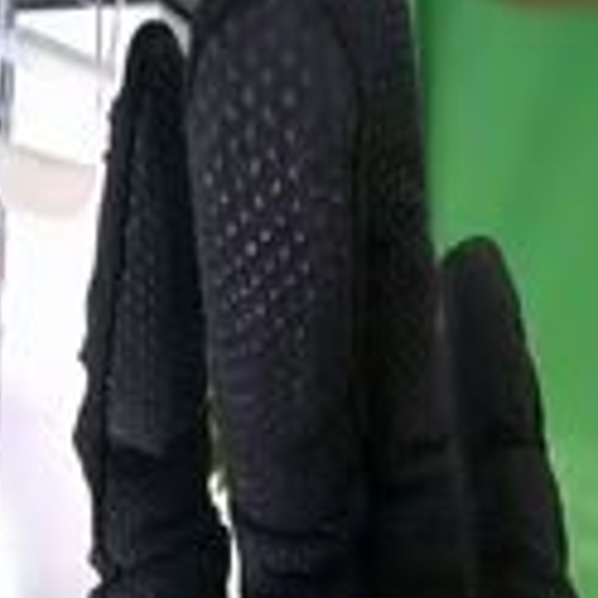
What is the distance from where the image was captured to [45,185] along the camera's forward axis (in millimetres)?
2728

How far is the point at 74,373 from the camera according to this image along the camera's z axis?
10.254 ft

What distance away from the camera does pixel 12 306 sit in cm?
335.3

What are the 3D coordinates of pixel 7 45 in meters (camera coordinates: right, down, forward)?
(-1.162, -0.568, 2.336)

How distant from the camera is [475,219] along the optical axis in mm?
1172

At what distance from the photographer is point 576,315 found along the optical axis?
1.047 m

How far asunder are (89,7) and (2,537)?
1.829 m

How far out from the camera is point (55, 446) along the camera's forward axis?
10.442ft

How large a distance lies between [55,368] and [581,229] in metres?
2.896

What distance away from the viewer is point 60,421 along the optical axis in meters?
3.171

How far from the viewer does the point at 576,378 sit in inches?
41.20

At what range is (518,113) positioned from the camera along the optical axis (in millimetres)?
1124

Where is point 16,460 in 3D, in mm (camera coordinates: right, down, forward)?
(-1639, 537, 3324)

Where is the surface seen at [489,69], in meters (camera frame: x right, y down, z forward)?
(0.417, -0.281, 1.168)

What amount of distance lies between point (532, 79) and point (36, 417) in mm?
2994
